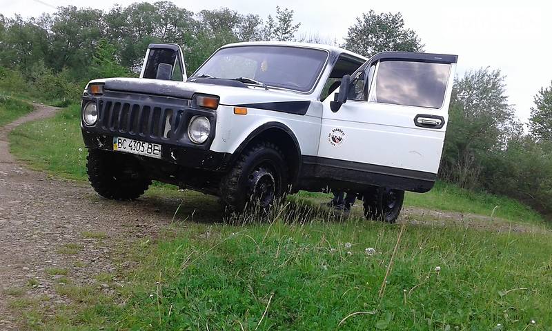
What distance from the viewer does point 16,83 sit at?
3102 cm

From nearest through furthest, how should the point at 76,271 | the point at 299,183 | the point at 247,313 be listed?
the point at 247,313
the point at 76,271
the point at 299,183

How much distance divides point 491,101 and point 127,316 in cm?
2728

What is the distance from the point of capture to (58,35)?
187ft

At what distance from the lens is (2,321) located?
7.73ft

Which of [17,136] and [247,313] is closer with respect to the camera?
[247,313]

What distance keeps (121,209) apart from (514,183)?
84.4 ft

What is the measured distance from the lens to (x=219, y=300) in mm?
2682

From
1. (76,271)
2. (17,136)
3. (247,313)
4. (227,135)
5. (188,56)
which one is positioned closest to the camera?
(247,313)

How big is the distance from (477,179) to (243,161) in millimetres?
23683

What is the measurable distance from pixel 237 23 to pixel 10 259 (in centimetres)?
5745

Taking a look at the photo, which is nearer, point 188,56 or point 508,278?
point 508,278

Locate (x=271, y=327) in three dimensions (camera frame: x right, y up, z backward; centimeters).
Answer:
(-2, -81, -252)

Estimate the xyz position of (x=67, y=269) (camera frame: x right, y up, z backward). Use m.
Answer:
(-1.25, -0.63, -3.05)

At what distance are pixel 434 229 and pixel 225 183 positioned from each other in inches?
92.7

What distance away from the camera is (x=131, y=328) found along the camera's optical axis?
95.0 inches

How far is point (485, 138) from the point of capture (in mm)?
25516

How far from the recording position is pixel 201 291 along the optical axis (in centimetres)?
278

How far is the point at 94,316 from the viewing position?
2502 millimetres

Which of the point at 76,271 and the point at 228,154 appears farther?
the point at 228,154

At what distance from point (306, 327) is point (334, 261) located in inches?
35.4

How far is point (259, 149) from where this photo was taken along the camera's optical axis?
457cm

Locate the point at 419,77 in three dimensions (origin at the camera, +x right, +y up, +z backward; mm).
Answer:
(1510, 928, -5367)
